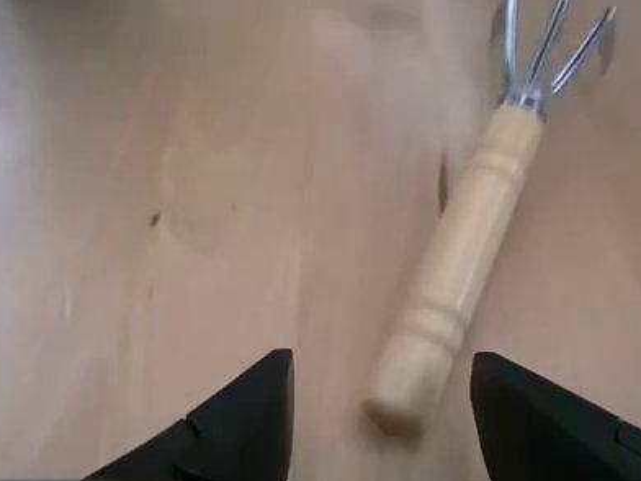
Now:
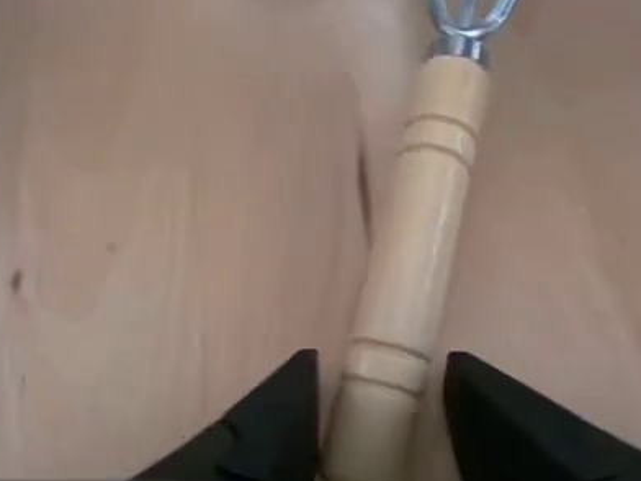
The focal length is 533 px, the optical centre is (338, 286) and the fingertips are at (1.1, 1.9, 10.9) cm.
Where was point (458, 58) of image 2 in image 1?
[521, 108]
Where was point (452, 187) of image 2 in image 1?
[502, 202]
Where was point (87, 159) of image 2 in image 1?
[221, 139]
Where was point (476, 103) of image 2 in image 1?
[530, 144]
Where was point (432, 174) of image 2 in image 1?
[487, 191]
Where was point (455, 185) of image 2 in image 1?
[505, 201]
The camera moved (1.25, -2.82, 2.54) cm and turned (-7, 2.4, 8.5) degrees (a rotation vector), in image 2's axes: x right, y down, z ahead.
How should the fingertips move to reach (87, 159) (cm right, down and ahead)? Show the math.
In image 1: (221, 139)
Lens distortion: small
Corrected for the turn = (221, 139) rotated by (7, -2.4, -8.5) degrees = (166, 86)
Disparity in x = 166 - 87 = 79 px
Pixels from centre = 166 - 338 = -172 px
Depth = (focal length * move right - pixels from centre * move ahead) / disparity = (533 * 1.25 - (-172) * 2.54) / 79 = (666.25 - (-436.88)) / 79 = 1103.13 / 79 = 14.0 cm
Right of the camera = (x - centre x) * depth / focal length = (87 - 338) * 14.0 / 533 = -6.6 cm
Down from the camera = (y - centre y) * depth / focal length = (159 - 286) * 14.0 / 533 = -3.3 cm
From the fingertips = (right, down, depth) - fingertips = (-6.6, -3.3, 14.0) - (1.1, 1.9, 10.9) = (-7.7, -5.2, 3.1) cm
Between the fingers? no
